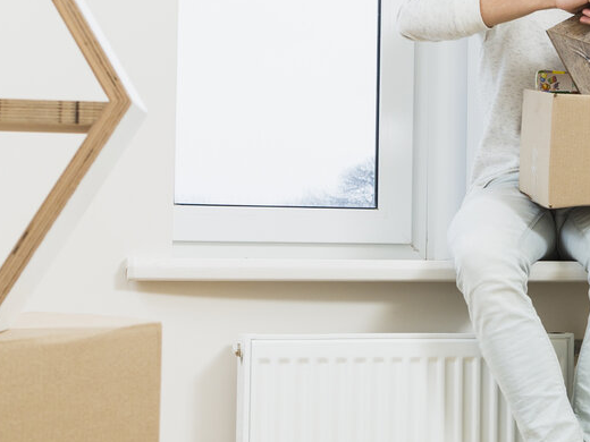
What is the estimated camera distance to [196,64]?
1830 mm

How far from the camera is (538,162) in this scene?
1391 millimetres

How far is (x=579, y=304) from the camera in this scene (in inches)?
65.2

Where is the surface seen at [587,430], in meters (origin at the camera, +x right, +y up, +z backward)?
(0.34, -0.25, -1.38)

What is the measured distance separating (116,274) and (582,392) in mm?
650

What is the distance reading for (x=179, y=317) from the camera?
5.55 ft

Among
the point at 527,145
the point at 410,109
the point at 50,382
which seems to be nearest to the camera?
the point at 50,382

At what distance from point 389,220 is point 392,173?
7cm

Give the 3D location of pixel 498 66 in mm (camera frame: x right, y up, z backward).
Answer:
(276, 214, -1636)

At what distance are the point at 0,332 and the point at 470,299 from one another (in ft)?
2.34

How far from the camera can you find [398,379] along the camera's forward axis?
1.55 m

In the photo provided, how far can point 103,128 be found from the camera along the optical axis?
794 millimetres

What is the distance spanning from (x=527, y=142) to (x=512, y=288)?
7.5 inches

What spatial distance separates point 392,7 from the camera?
1.81 metres

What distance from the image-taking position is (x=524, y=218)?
1486 mm

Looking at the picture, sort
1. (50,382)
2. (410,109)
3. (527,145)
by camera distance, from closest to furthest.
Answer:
(50,382) → (527,145) → (410,109)

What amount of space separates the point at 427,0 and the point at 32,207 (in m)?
0.57

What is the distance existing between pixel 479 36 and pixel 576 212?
1.17ft

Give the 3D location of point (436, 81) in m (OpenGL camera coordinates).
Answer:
(0.21, 0.21, -1.81)

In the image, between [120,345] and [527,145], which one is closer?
[120,345]

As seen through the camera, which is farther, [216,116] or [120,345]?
[216,116]

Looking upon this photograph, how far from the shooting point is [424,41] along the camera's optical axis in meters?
1.68

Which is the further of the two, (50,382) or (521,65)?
(521,65)
